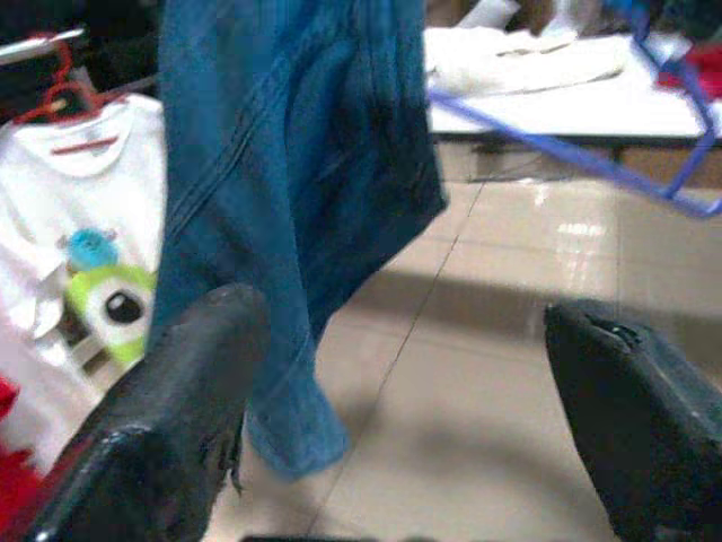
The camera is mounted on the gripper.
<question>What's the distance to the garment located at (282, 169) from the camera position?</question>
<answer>25.1 centimetres</answer>
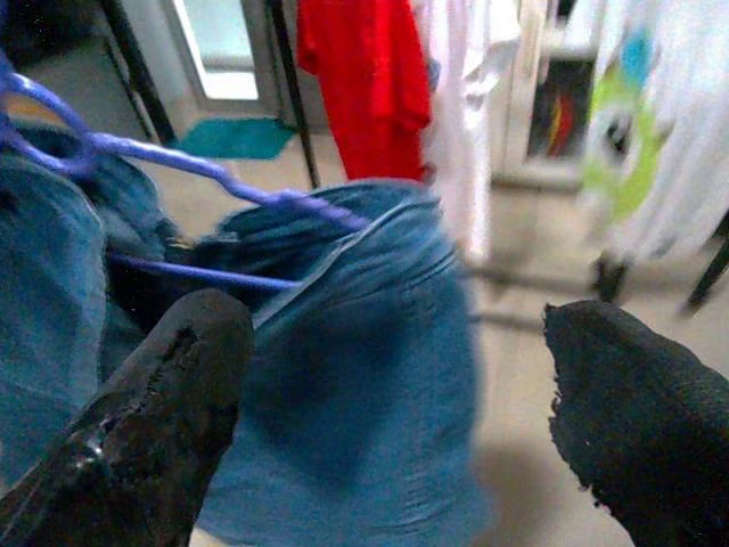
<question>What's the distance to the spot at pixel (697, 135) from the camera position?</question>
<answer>66.3 centimetres</answer>
